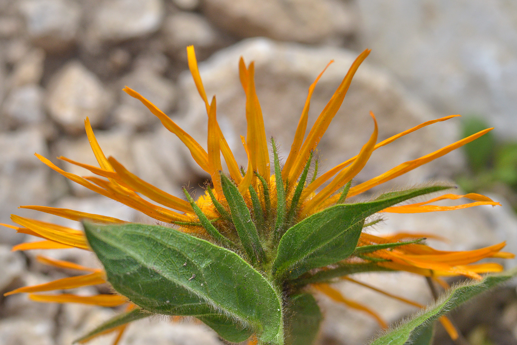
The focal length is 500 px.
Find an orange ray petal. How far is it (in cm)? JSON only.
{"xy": [377, 146], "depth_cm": 10.2}
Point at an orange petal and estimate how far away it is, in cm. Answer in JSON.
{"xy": [411, 165], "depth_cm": 9.8}
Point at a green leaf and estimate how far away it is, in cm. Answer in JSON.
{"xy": [187, 277], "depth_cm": 8.5}
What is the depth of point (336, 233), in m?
0.09
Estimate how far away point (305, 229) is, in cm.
8.8
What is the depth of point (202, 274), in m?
0.09
